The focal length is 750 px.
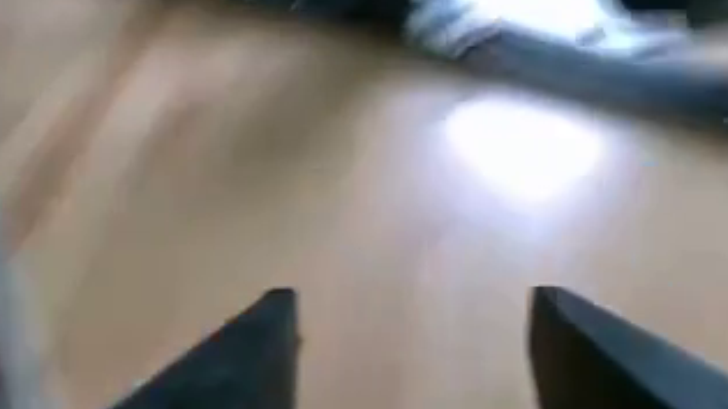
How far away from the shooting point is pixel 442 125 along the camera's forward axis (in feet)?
1.698

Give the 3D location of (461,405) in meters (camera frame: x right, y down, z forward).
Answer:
(0.050, 0.103, 0.389)

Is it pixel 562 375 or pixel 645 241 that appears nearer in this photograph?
pixel 562 375

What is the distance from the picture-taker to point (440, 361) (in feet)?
1.318

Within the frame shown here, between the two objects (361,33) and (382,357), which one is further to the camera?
(361,33)

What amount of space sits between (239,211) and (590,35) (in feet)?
1.114

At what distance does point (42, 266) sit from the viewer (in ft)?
1.270

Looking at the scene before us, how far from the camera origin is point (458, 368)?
402mm

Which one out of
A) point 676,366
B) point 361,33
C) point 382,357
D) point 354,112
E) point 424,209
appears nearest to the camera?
point 676,366

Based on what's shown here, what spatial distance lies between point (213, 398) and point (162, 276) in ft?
1.123

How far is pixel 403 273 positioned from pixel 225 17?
243mm

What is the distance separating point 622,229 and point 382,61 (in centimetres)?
20.4

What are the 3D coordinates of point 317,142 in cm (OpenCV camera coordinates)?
(-3.0, -4.0, 48.4)

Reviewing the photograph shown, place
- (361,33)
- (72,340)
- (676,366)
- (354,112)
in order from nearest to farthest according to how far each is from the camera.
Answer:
(676,366) < (72,340) < (354,112) < (361,33)

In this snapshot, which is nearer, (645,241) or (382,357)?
(382,357)

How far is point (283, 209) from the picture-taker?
44.5 cm

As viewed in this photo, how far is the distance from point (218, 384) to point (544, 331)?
0.047m

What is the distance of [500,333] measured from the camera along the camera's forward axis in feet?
1.383

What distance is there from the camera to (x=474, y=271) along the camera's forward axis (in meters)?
0.444

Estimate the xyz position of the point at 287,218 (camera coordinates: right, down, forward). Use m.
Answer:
(-0.045, 0.008, 0.440)

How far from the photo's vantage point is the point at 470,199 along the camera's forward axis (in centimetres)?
48.0

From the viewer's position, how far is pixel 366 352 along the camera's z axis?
39.7 cm

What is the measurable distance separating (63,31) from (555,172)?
1.144 ft
